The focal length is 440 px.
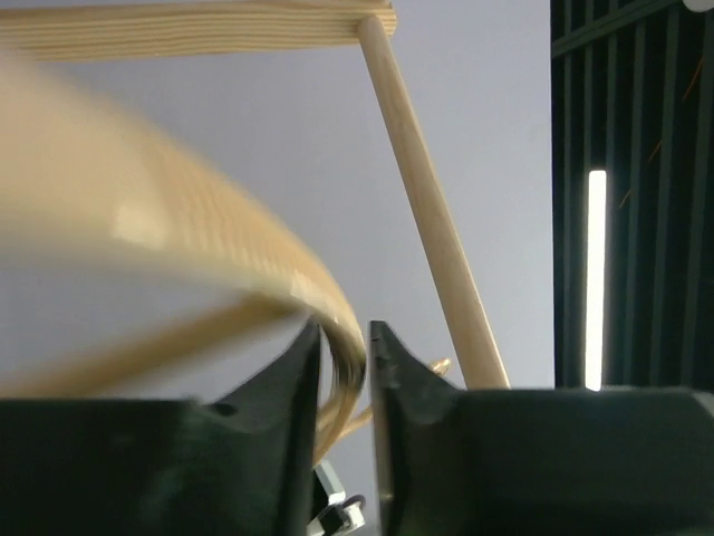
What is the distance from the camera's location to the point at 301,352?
0.373 feet

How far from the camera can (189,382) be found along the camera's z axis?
69.4 cm

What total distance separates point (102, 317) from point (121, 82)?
34.1 centimetres

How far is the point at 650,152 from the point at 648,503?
8.704 feet

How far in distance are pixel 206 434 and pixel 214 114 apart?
2.223 feet

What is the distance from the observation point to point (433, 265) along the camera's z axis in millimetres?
343

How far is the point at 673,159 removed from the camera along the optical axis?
203.3 centimetres

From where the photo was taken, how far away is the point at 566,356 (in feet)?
9.480

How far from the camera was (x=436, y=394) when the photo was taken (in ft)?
0.277

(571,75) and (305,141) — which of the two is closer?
(305,141)

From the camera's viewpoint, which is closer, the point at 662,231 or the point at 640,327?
the point at 662,231

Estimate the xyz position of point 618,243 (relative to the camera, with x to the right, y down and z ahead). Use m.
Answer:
(1.453, -0.147, 2.423)

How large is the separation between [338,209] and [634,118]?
6.939 ft

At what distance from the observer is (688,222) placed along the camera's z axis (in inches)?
83.78

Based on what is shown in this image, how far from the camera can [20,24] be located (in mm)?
389

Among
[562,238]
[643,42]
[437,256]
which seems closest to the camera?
[437,256]

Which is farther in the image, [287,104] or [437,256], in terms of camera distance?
[287,104]

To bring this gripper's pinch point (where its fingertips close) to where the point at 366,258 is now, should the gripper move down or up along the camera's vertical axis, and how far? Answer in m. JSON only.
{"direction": "up", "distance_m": 0.038}

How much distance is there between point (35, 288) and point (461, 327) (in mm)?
624

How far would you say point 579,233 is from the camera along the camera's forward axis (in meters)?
2.624

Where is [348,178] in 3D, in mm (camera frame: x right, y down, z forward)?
(-15, -146, 695)

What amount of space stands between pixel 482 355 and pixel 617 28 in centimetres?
244.3

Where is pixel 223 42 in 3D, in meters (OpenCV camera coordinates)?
(-0.137, -0.231, 0.442)

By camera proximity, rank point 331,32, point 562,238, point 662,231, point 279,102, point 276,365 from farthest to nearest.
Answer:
point 562,238
point 662,231
point 279,102
point 331,32
point 276,365

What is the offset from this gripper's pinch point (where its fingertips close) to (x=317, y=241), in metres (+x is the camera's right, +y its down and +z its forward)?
(-0.062, -0.064, 0.552)

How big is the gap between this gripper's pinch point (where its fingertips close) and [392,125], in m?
0.291

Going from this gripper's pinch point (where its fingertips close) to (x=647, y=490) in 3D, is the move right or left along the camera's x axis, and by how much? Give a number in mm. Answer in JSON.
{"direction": "right", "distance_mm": 23}
